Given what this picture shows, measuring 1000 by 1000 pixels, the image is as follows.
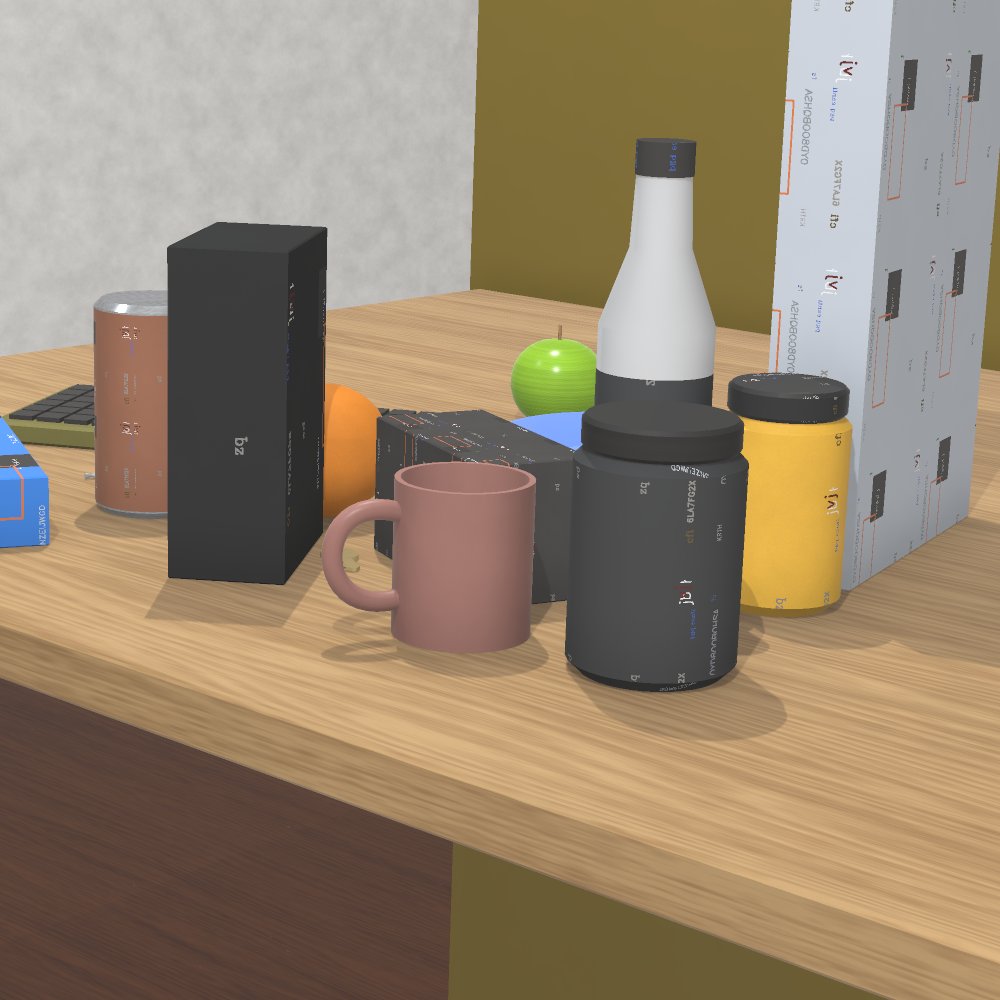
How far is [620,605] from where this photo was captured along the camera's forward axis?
39.21 inches

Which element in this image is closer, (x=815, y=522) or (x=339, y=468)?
(x=815, y=522)

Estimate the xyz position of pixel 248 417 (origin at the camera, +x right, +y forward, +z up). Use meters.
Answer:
(-0.127, 1.135, 0.042)

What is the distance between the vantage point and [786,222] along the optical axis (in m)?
1.156

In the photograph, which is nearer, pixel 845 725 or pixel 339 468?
pixel 845 725

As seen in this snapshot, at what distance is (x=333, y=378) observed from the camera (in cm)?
170.5

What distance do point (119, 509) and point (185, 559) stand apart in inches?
5.22

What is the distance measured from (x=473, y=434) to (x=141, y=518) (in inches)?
8.67

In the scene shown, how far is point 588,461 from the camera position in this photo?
0.999m

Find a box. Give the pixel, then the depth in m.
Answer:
(245, 400), 1.133 m

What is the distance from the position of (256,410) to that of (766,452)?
0.256 meters

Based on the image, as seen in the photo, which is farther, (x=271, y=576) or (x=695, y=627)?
(x=271, y=576)

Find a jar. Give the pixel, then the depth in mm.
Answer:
(656, 545), 985 mm

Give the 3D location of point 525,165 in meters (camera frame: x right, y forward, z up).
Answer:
(0.024, 2.115, 0.315)

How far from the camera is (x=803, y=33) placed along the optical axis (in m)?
1.132

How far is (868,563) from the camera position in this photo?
119.8 cm

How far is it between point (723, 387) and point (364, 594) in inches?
28.20

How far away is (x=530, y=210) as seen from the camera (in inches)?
83.47

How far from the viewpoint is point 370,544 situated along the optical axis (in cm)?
123.8
